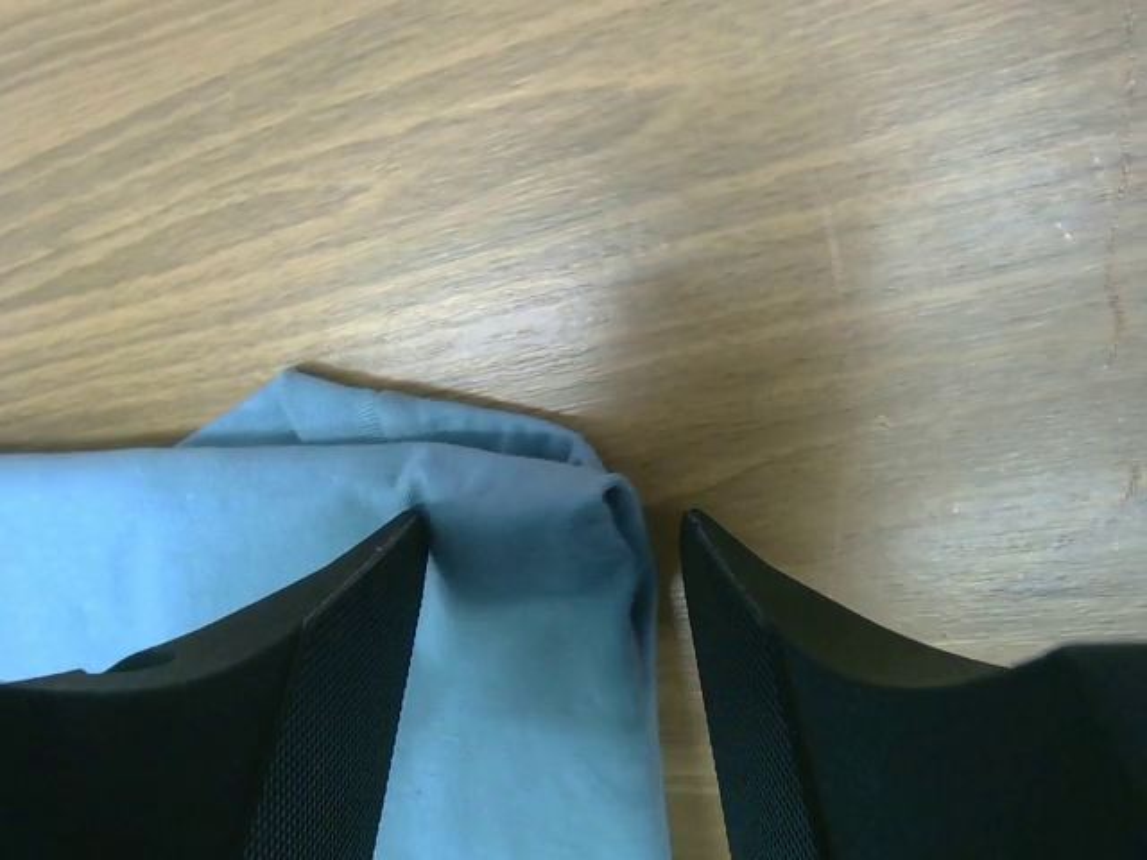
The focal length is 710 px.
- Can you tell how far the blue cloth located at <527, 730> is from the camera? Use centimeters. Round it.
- 15 cm
